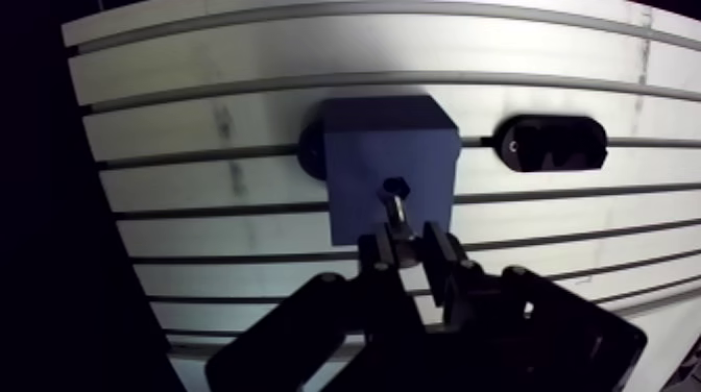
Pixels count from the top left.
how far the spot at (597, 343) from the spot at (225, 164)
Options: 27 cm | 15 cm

27 cm

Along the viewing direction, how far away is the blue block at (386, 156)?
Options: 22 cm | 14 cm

22 cm

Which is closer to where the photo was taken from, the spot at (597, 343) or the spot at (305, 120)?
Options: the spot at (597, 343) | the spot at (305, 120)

the spot at (597, 343)

